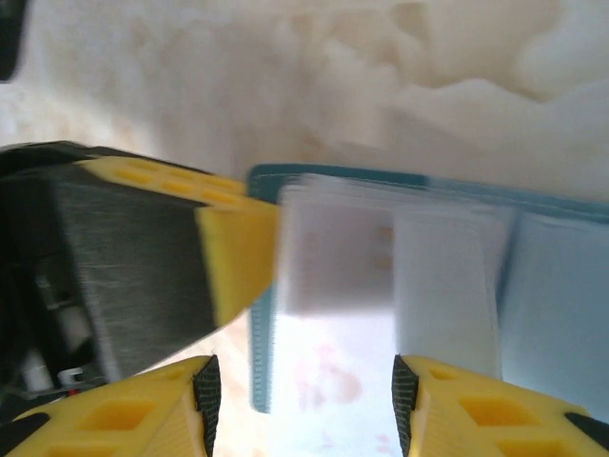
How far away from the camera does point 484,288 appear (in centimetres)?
9.7

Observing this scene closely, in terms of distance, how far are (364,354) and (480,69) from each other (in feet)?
0.271

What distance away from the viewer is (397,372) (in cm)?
8.9

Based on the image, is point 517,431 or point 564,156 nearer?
point 517,431

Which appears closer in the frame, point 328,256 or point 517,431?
point 517,431

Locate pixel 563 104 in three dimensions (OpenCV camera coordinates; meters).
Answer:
(0.059, -0.029, 0.084)

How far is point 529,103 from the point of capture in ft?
0.289

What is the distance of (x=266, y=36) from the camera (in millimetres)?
129

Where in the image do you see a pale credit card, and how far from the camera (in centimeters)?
(333, 381), 11.3 centimeters

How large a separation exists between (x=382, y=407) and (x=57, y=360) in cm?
9.5

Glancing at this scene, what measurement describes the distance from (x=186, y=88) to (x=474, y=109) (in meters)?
0.120

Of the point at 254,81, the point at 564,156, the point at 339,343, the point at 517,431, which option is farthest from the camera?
the point at 254,81

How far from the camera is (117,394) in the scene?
0.231ft

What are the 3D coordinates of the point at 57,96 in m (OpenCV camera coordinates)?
(-0.161, -0.089, 0.242)

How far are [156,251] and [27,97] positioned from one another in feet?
0.879

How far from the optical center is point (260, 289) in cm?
11.3

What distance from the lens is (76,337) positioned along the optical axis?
10.4 centimetres

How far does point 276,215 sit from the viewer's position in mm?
114
